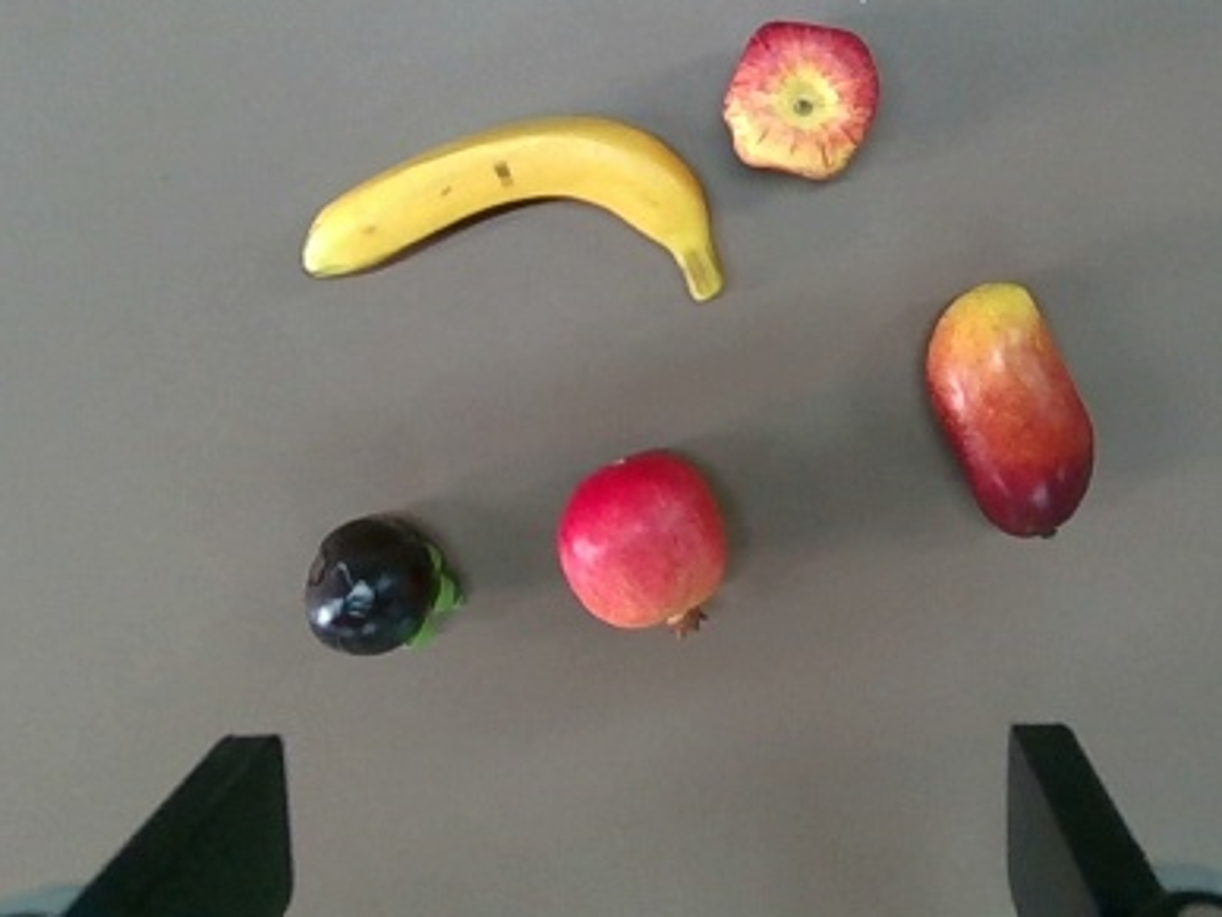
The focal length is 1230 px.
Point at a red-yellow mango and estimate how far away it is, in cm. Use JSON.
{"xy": [1009, 411], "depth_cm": 54.2}
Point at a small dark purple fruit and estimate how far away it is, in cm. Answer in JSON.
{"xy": [376, 581], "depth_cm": 55.1}
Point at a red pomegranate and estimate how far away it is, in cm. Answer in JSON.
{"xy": [644, 540], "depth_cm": 53.7}
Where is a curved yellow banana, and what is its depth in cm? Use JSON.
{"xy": [521, 187], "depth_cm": 54.7}
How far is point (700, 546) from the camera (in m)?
0.54
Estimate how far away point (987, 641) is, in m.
0.62
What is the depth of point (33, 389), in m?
0.58
